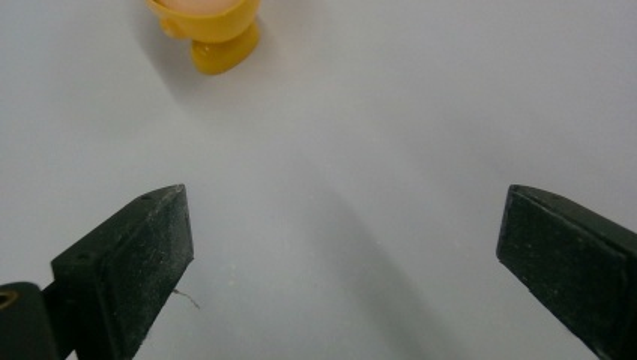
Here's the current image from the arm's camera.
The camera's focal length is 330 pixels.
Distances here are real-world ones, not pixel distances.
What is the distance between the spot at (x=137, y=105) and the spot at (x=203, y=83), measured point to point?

43 mm

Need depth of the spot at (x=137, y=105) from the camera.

204 mm

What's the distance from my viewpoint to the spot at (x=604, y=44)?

198 mm

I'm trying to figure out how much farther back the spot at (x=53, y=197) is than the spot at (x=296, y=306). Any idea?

32 mm

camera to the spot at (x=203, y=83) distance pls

207 mm

